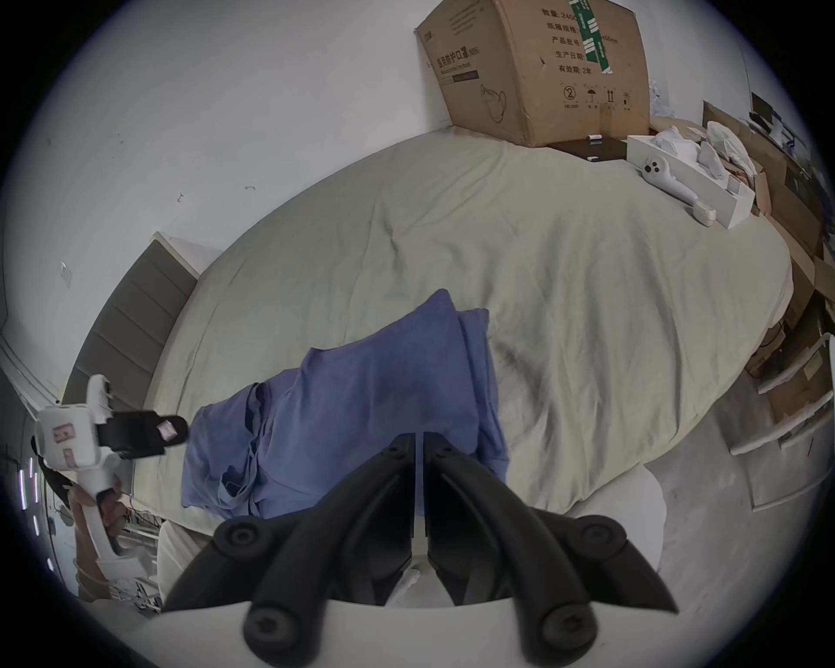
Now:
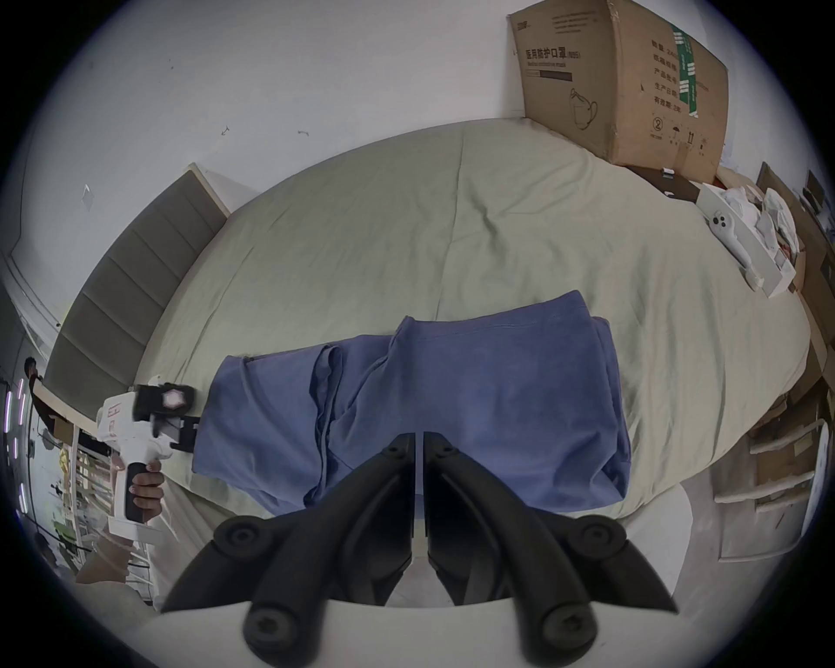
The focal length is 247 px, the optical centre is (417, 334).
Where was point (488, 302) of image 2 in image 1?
[386, 318]
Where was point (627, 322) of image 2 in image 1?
[531, 303]
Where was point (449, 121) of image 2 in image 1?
[381, 147]
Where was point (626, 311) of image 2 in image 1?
[531, 292]
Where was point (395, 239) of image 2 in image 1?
[318, 278]
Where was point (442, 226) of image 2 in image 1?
[355, 257]
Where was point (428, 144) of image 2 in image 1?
[358, 176]
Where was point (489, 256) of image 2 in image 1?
[391, 275]
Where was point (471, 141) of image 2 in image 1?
[395, 163]
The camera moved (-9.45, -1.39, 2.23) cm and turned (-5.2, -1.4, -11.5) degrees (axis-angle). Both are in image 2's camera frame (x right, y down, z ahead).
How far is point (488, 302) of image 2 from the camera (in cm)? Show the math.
Match in image 1: (386, 318)
Lens distortion: small
Corrected for the turn = (386, 318) rotated by (5.2, 1.4, 11.5) degrees = (398, 290)
Shift in x = 398 - 488 = -90 px
Pixels from centre = 398 - 417 = -19 px
Depth = (focal length × move right - pixels from centre × move ahead) / shift = (247 × (-9.45) - (-19) × 2.23) / (-90) = (-2334.15 - (-42.37)) / (-90) = -2291.78 / (-90) = 25.5 cm
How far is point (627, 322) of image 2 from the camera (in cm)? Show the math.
Match in image 1: (531, 303)
Lens distortion: too large to triangulate
Depth by eye ≈ 19.3 cm
